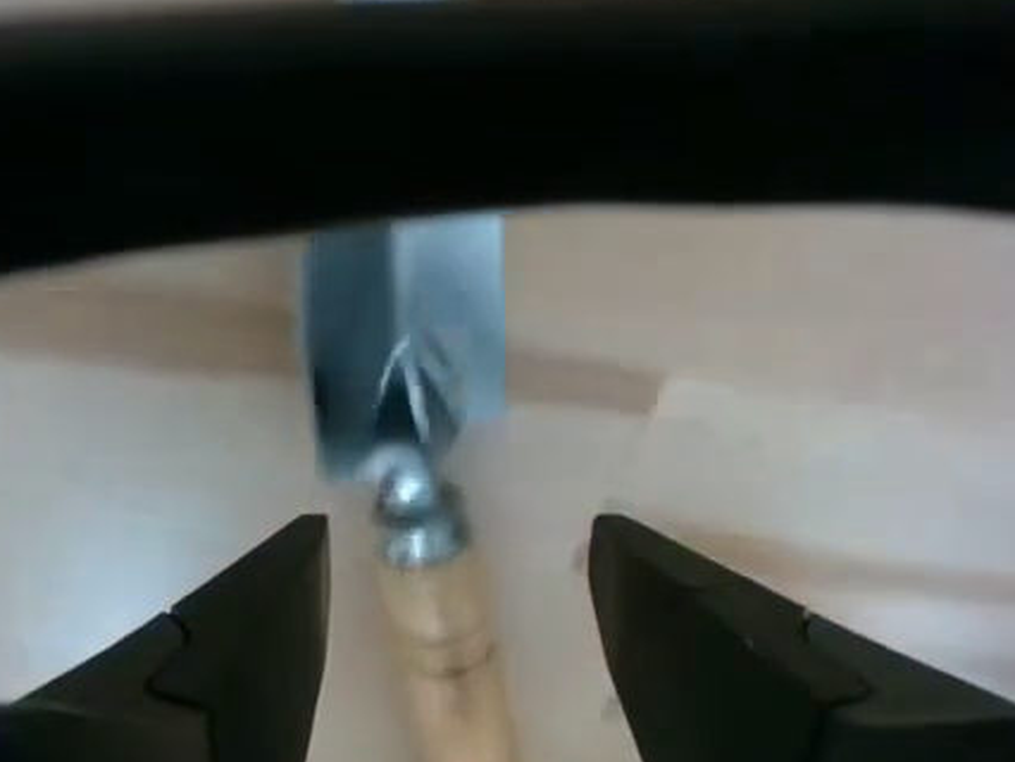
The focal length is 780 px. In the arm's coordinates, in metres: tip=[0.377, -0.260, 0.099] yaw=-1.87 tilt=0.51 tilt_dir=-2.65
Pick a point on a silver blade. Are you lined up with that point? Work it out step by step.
Silver blade: pixel (396, 344)
Where the gripper would land: (398, 440)
Offset right in the image ≈ 0.001 m
Offset up in the image ≈ 0.017 m
Image right, in the arm's axes = (cos(yaw), sin(yaw)) = (cos(-1.87), sin(-1.87)) = (-0.295, -0.956)
Image up, in the arm's axes = (-sin(yaw), cos(yaw)) = (0.956, -0.295)
Move = offset right × image right + offset up × image up = 0.001 × (-0.295, -0.956) + 0.017 × (0.956, -0.295) = (0.016, -0.006) m
Target = tip + move = (0.377, -0.260) + (0.016, -0.006) = (0.393, -0.266) m
Distance to move = √(0.016² + (-0.006)²) = 0.017 m
Lined up (within 0.02 m)? 0.017 < 0.02, so yes
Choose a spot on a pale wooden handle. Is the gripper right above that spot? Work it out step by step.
Pale wooden handle: pixel (441, 686)
Where the gripper would land: (398, 440)
Offset right in the image ≈ 0.005 m
Offset up in the image ≈ -0.060 m
Image right, in the arm's axes = (cos(yaw), sin(yaw)) = (cos(-1.87), sin(-1.87)) = (-0.295, -0.956)
Image up, in the arm's axes = (-sin(yaw), cos(yaw)) = (0.956, -0.295)
Move = offset right × image right + offset up × image up = 0.005 × (-0.295, -0.956) + (-0.060) × (0.956, -0.295) = (-0.059, 0.013) m
Target = tip + move = (0.377, -0.260) + (-0.059, 0.013) = (0.318, -0.247) m
Distance to move = √((-0.059)² + 0.013²) = 0.060 m
Lined up (within 0.02 m)? 0.060 ≥ 0.02, so no
